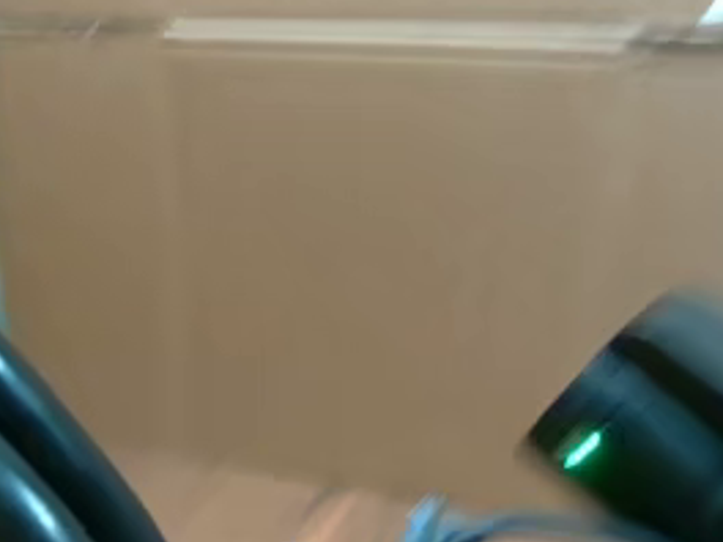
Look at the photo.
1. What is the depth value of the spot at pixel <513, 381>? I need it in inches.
Somewhere near 32.2 inches.
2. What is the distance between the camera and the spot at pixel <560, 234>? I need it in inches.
Maybe 30.1 inches.
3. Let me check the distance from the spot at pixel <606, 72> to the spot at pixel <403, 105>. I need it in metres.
I'd say 0.156 metres.
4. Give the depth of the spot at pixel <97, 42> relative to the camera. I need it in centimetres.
It's 79.9 centimetres away.
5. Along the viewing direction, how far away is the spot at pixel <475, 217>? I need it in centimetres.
Around 77.6 centimetres.
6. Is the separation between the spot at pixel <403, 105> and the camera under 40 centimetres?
Nope.
